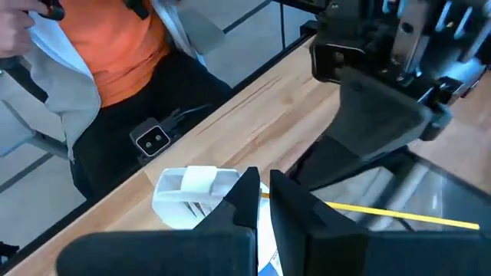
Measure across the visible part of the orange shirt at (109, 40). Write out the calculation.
True span ≈ 17.3 cm
Endpoints: (81, 55), (157, 16)
Span in the image = √((157 - 81)² + (55 - 16)²) = 85 px
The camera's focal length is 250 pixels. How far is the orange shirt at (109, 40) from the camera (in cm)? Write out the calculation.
Depth = focal length × true span / span in the image = 250 × 17.3 / 85 = 50.9 cm
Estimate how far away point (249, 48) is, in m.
1.766
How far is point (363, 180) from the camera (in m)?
0.306
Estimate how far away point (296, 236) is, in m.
0.065
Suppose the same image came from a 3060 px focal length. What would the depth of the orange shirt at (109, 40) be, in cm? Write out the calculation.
Depth = focal length × true span / span in the image = 3060 × 17.3 / 85 = 622.8 cm
